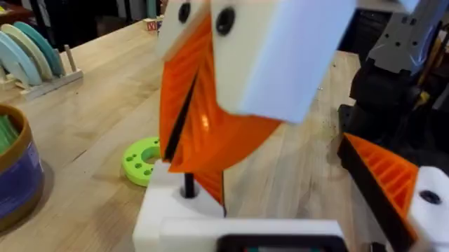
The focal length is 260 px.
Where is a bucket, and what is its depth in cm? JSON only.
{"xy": [21, 168], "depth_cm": 26.4}
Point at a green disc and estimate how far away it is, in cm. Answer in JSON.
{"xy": [142, 153], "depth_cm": 37.2}
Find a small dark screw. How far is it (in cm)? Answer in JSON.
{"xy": [226, 16], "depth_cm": 10.2}
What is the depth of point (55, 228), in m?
0.288
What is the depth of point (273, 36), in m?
0.085
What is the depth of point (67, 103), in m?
0.485
